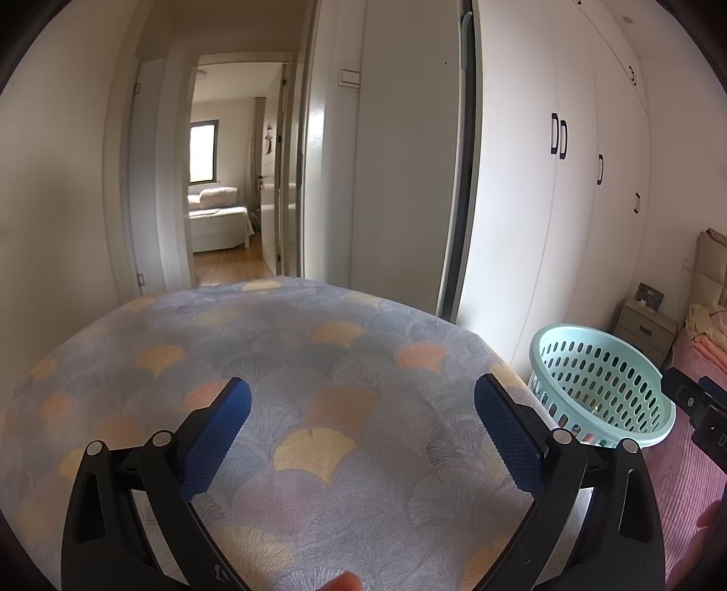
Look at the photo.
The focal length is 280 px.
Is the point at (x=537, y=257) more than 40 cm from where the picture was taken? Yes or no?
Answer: Yes
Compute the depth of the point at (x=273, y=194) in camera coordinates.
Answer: 227.9 cm
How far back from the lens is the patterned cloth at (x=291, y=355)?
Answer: 26.1 cm
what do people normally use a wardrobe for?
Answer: it's for storing clothes.
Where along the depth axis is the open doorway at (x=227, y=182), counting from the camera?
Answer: 420.4 cm
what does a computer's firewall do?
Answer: filters network traffic
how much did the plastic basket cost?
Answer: can't tell from a photo
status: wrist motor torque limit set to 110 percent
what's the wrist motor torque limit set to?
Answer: it's set to 110 percent.
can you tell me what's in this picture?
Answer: a gripper's black jaws with blue pads are over a grey surface patterned with fan shapes, with a pale green basket, tall white cupboards and a view into a bedroom behind.
